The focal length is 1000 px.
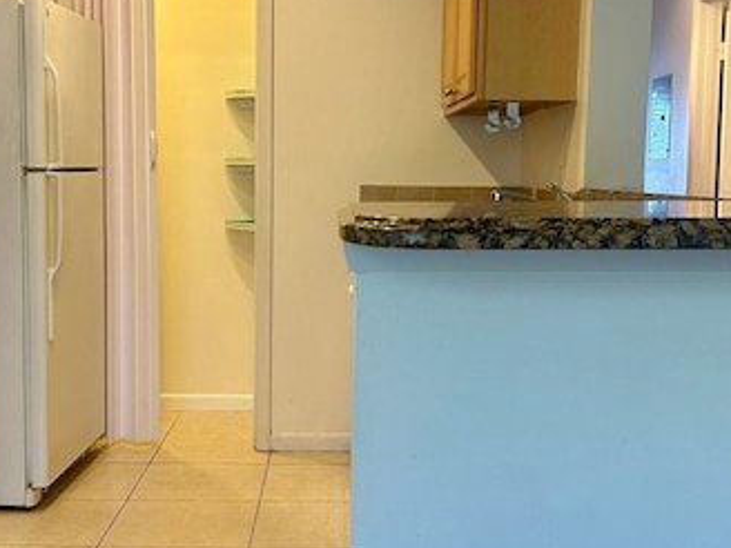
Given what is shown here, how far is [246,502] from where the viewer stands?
332cm

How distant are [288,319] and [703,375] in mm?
2636

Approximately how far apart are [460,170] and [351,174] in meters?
0.42

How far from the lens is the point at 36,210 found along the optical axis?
3112mm

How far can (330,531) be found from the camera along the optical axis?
10.0 ft

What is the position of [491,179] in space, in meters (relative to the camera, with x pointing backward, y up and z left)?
(-3.89, 0.37, -0.49)

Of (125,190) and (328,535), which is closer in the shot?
(328,535)

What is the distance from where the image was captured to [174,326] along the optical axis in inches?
180

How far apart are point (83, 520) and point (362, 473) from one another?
6.55 feet

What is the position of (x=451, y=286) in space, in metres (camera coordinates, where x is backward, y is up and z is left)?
(-1.37, -0.02, -0.12)

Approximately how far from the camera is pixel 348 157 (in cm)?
387

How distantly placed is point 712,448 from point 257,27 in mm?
2819

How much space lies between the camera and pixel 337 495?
341 centimetres

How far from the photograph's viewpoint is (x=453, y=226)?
1311mm

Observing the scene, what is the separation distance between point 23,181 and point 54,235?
0.70ft

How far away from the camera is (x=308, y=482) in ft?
11.7

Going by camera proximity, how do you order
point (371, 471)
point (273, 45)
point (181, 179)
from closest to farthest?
point (371, 471), point (273, 45), point (181, 179)

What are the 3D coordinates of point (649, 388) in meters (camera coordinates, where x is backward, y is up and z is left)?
(-1.40, -0.16, -0.39)

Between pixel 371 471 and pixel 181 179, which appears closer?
pixel 371 471

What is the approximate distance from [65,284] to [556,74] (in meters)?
1.73

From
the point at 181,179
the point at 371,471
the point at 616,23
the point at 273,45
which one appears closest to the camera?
the point at 371,471

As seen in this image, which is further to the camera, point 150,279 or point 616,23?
point 150,279

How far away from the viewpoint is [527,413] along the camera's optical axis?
1.39 metres
